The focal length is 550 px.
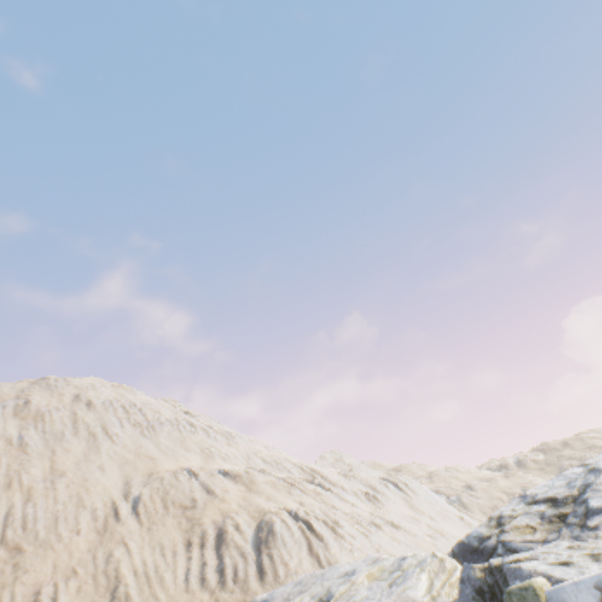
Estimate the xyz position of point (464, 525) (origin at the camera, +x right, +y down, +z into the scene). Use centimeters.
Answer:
(2185, 2886, 7449)

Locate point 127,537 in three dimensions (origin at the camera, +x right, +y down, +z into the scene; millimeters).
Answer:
(-13709, 18886, 49198)

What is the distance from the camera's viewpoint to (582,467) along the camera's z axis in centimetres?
2250

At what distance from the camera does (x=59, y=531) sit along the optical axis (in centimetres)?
5030

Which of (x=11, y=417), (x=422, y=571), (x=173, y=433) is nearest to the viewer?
(x=422, y=571)

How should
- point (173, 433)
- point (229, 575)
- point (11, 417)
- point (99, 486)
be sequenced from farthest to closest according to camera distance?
1. point (173, 433)
2. point (11, 417)
3. point (99, 486)
4. point (229, 575)

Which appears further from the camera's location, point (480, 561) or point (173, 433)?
point (173, 433)

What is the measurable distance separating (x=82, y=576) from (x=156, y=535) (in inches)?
251

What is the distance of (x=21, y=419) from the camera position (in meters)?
72.2

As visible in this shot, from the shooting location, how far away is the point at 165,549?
46864 mm

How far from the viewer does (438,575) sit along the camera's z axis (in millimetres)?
16390

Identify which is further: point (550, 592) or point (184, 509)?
point (184, 509)

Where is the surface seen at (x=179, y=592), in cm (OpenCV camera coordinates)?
(-790, 1952, 4119)

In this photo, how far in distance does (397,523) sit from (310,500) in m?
9.14

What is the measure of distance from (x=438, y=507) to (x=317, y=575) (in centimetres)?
6158

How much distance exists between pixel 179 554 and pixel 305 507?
1153cm

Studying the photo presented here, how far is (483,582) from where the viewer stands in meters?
14.2

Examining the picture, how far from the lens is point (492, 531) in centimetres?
1971

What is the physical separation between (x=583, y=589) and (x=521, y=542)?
327 inches

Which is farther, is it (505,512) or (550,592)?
(505,512)

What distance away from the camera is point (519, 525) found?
1872 cm

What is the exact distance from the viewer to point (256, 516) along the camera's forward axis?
163ft

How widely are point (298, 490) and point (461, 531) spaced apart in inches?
1031
